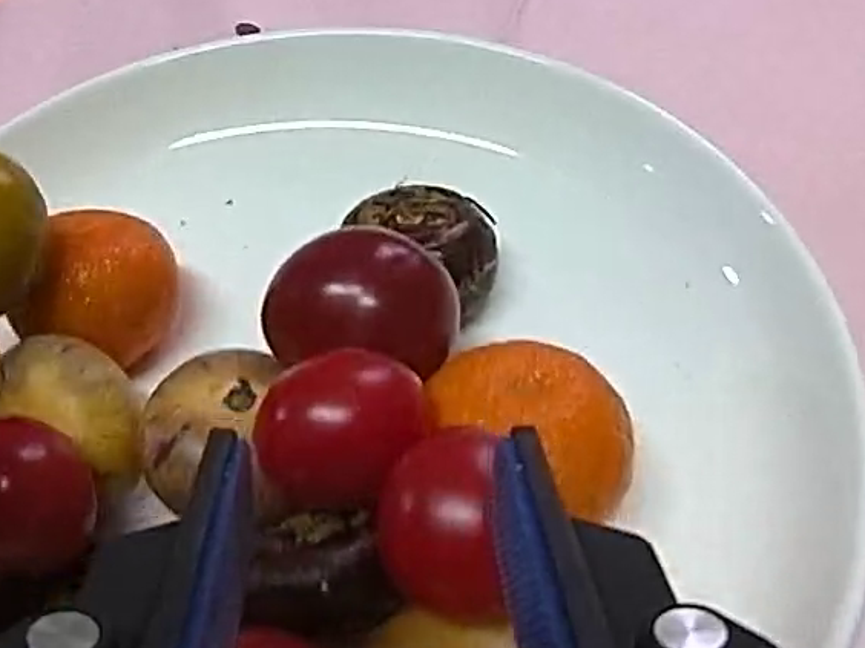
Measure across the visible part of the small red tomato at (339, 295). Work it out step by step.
Physical size ≈ 4.0 cm
Edge pixels: (268, 289), (459, 306)
Size in the image = √((459 - 268)² + (306 - 289)²) = 192 px
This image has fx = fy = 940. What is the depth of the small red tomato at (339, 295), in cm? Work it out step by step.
Depth = focal length · physical size / size in the image = 940 · 4.0 / 192 = 19.6 cm
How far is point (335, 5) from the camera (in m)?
0.350
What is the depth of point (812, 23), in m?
0.321
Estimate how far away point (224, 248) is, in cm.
26.3
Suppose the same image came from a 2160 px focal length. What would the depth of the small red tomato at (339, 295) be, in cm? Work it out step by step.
Depth = focal length · physical size / size in the image = 2160 · 4.0 / 192 = 45.0 cm
